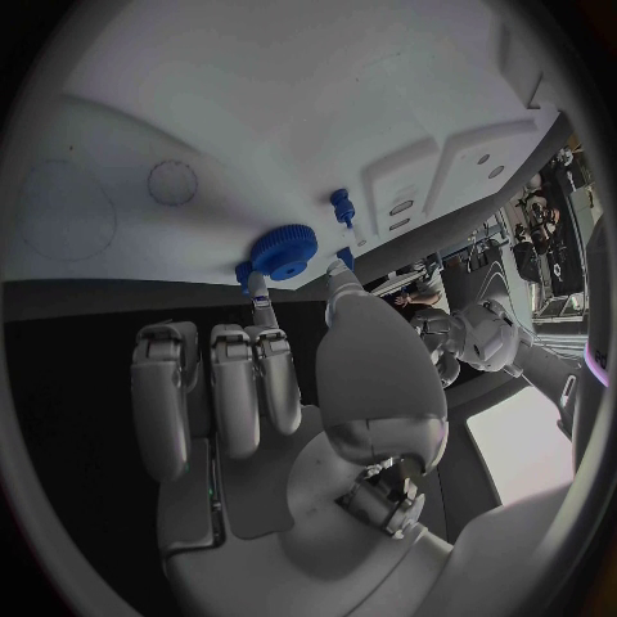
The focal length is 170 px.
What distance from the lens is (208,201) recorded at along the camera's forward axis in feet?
0.251

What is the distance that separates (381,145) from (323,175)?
0.036 metres

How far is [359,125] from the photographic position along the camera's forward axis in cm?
6.1

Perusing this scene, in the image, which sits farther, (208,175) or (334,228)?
(334,228)

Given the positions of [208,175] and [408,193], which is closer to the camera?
[208,175]

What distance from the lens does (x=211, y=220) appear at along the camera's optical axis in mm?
90

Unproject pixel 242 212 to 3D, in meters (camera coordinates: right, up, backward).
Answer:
(-0.037, 0.047, -0.096)

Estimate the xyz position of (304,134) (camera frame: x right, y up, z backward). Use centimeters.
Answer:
(0.0, 6.1, -6.1)

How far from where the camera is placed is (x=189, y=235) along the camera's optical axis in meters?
0.092

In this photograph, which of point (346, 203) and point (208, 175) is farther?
point (346, 203)

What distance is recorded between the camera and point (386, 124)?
0.200ft

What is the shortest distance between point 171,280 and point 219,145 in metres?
0.120

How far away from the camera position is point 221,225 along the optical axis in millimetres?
98

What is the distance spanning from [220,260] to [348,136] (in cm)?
12.0

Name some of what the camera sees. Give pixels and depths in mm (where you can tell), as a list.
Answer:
- board (257, 116)
- gear (283, 251): 135 mm

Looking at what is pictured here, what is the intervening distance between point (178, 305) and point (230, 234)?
15.0cm

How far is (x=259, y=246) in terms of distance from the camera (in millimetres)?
130

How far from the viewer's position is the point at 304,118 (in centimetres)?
5.4
